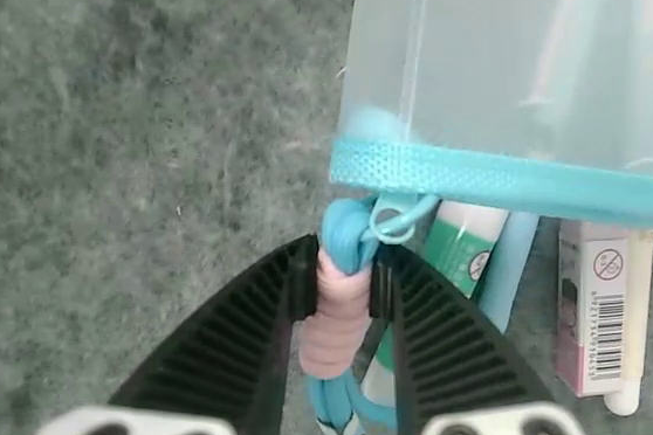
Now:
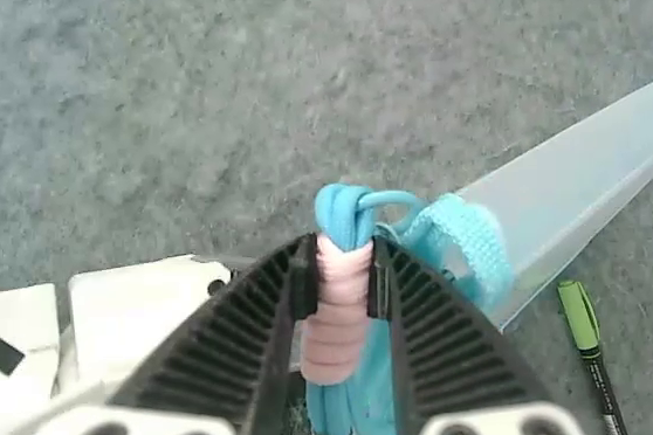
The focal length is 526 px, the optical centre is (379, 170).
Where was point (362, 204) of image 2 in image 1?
moved
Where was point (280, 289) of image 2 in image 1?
on the gripper
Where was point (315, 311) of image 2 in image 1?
on the gripper
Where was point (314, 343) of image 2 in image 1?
moved
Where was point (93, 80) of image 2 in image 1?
out of view
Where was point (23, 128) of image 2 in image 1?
out of view
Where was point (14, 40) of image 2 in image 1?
out of view
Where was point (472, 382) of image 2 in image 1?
on the gripper
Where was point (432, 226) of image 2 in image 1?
moved
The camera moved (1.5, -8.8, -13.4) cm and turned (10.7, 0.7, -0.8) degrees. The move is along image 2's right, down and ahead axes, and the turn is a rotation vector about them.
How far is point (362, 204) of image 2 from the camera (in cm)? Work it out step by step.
Same point in image 1: it moved, so can't triangulate
Depth ~ 12.8 cm
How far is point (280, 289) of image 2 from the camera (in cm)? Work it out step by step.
Same point in image 1: it moves with the camera, so can't triangulate
Depth ~ 11.0 cm
